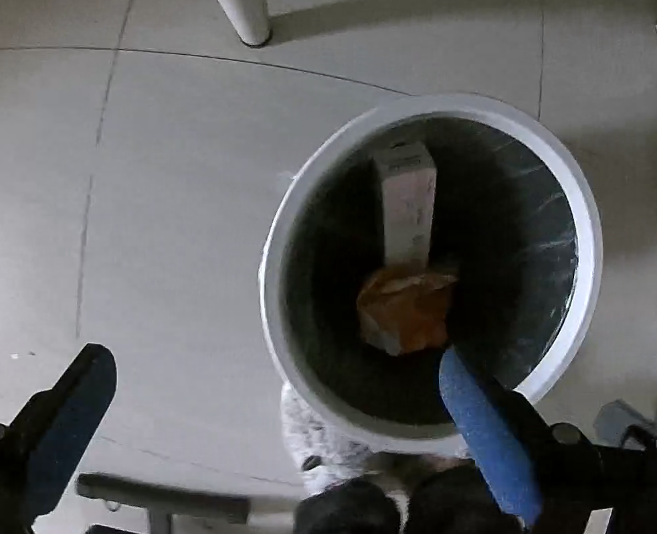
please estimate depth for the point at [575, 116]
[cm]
Maybe 49.5 centimeters.
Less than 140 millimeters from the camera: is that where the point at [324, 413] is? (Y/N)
N.
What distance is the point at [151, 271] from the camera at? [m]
It's 0.495 meters away.
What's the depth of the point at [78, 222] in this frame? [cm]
Estimated at 47.3 centimeters.
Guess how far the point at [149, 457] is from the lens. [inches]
Estimated at 21.8 inches.
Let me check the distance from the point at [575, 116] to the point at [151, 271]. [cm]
Around 63.7 centimeters.
